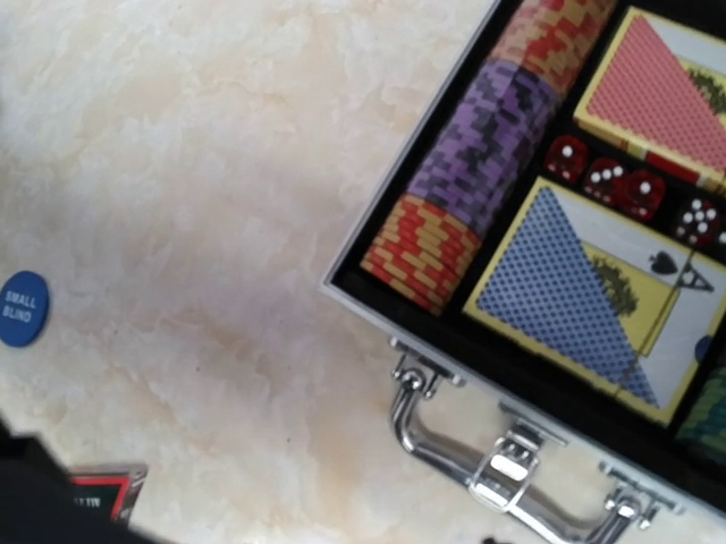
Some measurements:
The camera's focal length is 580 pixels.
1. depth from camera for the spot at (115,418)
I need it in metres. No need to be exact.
~0.29 metres.
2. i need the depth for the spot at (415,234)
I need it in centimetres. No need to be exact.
~22 centimetres.
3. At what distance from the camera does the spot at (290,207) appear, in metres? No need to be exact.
~0.29 metres.
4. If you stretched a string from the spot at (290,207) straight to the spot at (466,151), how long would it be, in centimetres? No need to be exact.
~10 centimetres.
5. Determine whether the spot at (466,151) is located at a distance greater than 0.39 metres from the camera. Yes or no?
No.
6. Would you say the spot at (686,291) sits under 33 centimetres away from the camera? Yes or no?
Yes.
